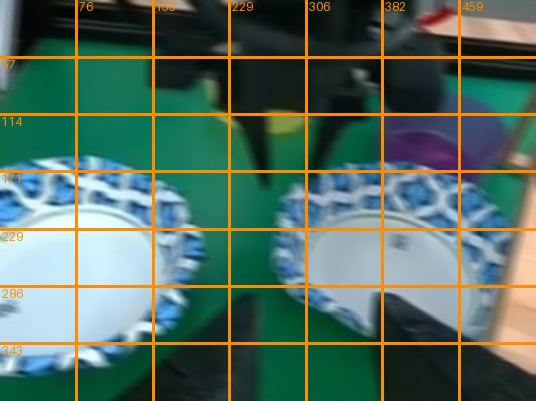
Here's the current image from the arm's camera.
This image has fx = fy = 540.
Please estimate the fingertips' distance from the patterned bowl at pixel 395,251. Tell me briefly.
About 33.1 centimetres straight-line.

